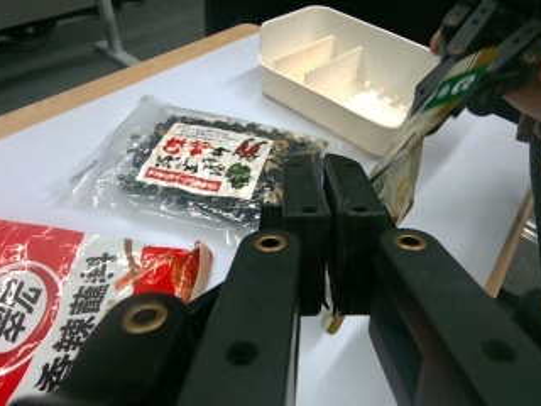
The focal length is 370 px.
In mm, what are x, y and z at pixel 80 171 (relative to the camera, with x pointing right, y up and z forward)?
(-199, 33, 397)

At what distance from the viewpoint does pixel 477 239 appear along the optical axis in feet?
1.225

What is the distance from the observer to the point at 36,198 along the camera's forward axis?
0.375 metres

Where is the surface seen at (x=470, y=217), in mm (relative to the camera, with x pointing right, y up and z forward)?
(224, -16, 393)

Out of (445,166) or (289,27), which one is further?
(289,27)

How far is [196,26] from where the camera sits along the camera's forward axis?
7.165ft

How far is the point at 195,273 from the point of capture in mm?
308

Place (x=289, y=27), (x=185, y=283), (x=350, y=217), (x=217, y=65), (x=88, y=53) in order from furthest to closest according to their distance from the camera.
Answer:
(x=88, y=53), (x=217, y=65), (x=289, y=27), (x=185, y=283), (x=350, y=217)

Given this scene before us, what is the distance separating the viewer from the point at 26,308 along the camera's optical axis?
11.33 inches

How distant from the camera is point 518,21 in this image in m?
0.200

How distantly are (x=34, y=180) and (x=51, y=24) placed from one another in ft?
6.854

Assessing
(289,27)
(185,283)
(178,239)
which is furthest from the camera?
(289,27)

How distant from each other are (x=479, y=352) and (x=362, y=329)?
0.890ft

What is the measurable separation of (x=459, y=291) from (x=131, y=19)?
252.9 centimetres

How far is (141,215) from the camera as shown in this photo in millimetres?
359

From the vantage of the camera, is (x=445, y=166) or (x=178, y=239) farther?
(x=445, y=166)

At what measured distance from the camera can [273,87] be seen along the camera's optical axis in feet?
1.636

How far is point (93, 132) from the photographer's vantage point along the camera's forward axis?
0.449 m

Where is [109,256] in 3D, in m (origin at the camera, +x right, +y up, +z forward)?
(-0.137, -0.045, 0.321)

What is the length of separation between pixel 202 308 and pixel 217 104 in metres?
0.464

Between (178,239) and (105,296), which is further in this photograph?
(178,239)

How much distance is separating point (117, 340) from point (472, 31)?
0.232m

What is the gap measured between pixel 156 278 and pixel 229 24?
4.728 ft
